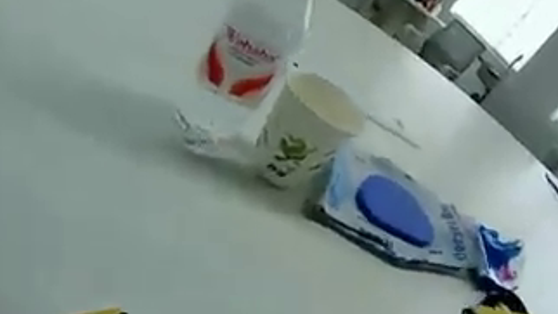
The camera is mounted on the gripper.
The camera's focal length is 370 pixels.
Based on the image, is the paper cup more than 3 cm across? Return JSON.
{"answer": true}
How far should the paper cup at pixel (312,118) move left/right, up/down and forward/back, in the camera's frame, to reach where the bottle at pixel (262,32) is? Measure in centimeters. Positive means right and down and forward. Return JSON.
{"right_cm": -3.2, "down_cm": -5.0, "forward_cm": -4.2}
